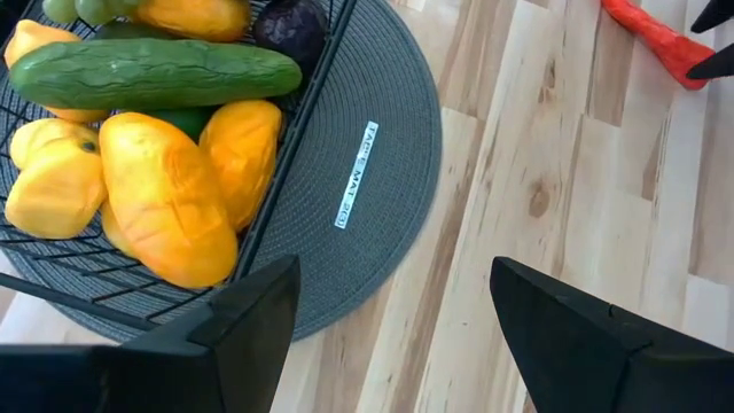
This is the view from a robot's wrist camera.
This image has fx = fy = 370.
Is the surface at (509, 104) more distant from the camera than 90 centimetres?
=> No
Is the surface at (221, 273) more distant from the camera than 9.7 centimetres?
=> Yes
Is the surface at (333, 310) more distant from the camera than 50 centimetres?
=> No
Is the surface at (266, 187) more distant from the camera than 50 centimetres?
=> No
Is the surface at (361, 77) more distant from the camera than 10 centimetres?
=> Yes
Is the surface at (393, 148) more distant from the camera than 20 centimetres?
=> Yes
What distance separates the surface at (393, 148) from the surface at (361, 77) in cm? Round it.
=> 7 centimetres
